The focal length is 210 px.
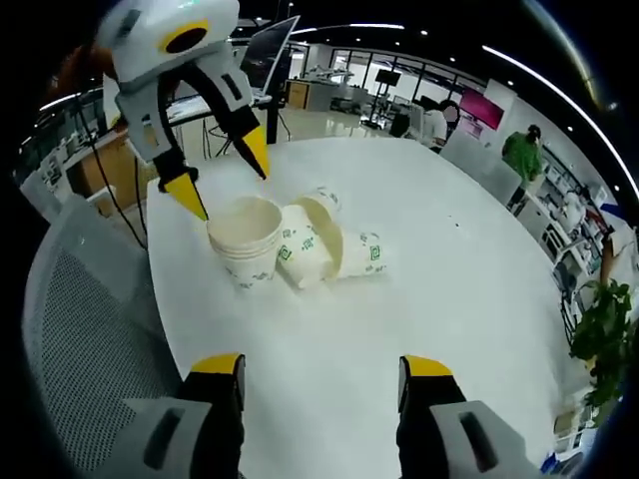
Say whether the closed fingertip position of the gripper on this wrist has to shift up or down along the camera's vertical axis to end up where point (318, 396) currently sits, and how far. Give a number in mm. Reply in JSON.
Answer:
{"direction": "down", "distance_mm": 91}

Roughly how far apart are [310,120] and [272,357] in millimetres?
4038

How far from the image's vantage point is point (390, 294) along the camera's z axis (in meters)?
0.279

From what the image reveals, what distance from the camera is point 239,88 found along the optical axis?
11.8 cm

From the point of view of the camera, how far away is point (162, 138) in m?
0.103

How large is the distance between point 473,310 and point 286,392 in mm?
320

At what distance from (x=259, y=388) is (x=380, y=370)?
5.35 inches

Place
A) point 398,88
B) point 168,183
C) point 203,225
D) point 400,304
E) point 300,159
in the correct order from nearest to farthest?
point 168,183 < point 400,304 < point 203,225 < point 300,159 < point 398,88

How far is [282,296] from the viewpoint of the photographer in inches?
9.87

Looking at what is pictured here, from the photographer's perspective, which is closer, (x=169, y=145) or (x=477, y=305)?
(x=169, y=145)

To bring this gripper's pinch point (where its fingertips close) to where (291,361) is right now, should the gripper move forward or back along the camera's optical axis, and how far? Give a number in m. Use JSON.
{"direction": "forward", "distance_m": 0.073}

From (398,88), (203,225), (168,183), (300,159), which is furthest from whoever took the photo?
(398,88)

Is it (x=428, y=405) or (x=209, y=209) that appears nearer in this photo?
(x=428, y=405)

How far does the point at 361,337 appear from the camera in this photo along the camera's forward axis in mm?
232

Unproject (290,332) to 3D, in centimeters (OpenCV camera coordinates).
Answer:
(-3.5, 8.8, 22.3)

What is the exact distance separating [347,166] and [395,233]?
25.8cm

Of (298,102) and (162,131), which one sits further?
(298,102)

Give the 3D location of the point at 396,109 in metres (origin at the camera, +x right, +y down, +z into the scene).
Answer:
(1.577, -3.026, 3.361)

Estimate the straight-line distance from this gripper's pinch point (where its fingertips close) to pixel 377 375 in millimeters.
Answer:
123

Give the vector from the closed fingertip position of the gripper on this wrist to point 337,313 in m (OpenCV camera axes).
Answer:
(0.010, 0.017, 0.120)

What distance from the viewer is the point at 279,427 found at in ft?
0.496

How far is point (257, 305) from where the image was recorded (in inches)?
9.31

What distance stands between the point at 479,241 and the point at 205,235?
60.4cm

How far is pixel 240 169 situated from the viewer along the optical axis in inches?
17.07

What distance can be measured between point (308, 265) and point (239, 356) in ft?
0.483

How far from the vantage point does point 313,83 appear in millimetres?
3250

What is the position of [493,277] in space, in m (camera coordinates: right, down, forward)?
(0.386, 0.051, 0.348)
